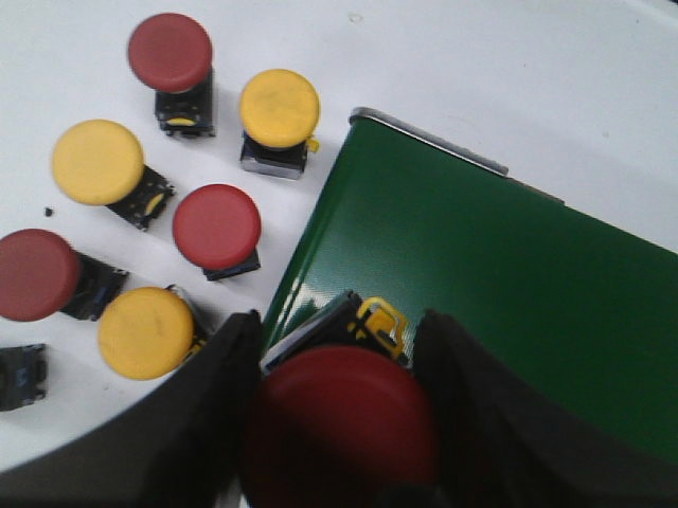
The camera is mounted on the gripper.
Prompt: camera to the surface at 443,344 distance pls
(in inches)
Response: Looks like 4.4 in.

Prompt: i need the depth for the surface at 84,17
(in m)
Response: I'd estimate 0.314 m.

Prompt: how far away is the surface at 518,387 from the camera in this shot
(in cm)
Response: It's 8.8 cm away.

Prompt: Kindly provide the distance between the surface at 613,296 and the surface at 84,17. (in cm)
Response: Estimated: 33.3 cm.

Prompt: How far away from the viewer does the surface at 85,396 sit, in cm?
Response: Estimated at 28.1 cm.

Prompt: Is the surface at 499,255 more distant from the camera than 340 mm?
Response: No.

